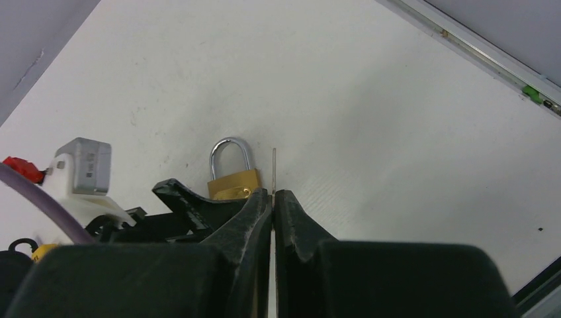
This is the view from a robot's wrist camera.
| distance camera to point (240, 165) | 14.2 inches |
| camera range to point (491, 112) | 11.0 inches |
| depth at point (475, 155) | 11.0 inches |
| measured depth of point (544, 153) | 10.3 inches |
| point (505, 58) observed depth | 11.6 inches |
